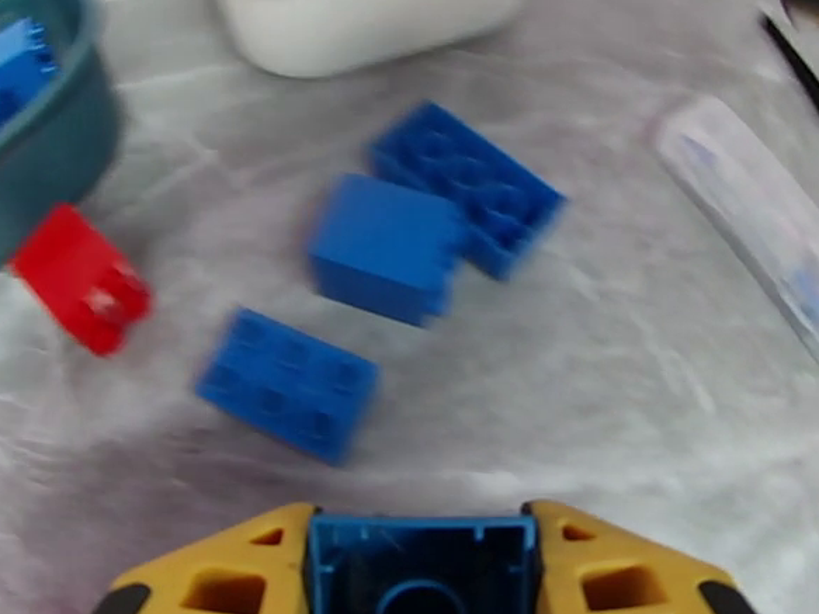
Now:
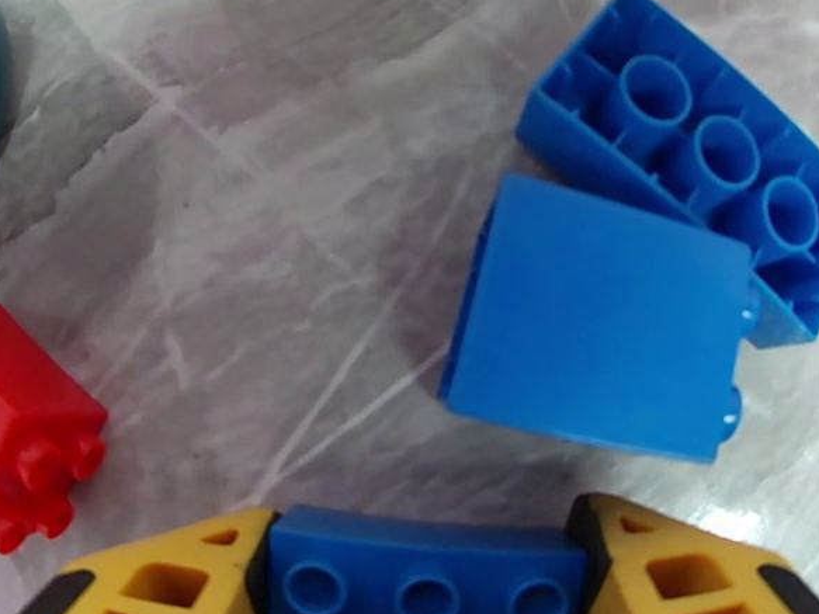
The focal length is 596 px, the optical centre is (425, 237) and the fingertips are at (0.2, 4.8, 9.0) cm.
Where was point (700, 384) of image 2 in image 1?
[420, 253]
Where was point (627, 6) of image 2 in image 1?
[427, 110]
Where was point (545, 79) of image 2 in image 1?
[377, 141]
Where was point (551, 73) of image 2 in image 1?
[381, 141]
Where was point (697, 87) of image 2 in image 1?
[465, 148]
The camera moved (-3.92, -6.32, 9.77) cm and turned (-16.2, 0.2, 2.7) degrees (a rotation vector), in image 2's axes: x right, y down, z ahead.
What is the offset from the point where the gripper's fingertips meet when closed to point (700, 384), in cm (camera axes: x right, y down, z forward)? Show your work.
Match in image 1: (420, 253)
Lens distortion: small
Corrected for the turn = (420, 253) rotated by (16.2, -0.2, -2.7) degrees = (414, 81)
Disparity in y = 81 − 384 = -303 px
Pixels from centre = 81 − 237 = -156 px
Depth = (focal length × move down − pixels from centre × move ahead) ÷ disparity = (596 × (-6.32) − (-156) × 9.77) ÷ (-303) = (-3766.72 − (-1524.12)) ÷ (-303) = -2242.6 ÷ (-303) = 7.4 cm
Right of the camera ≈ 3.8 cm
Down from the camera ≈ 2.1 cm
From the fingertips = (right, down, depth) − fingertips = (3.8, 2.1, 7.4) − (0.2, 4.8, 9.0) = (3.6, -2.7, -1.6) cm
If I closed now, would that point be between the fingertips? no
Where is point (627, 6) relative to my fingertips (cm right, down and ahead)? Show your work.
Match in image 1: (427, 110)
Lens distortion: too large to triangulate
Estimated depth ≈ 9.6 cm
Right of the camera ≈ 3.6 cm
Down from the camera ≈ -4.1 cm
From the fingertips = (right, down, depth) − fingertips = (3.6, -4.1, 9.6) − (0.2, 4.8, 9.0) = (3.4, -8.9, 0.6) cm
If I closed now, would that point be between the fingertips? no
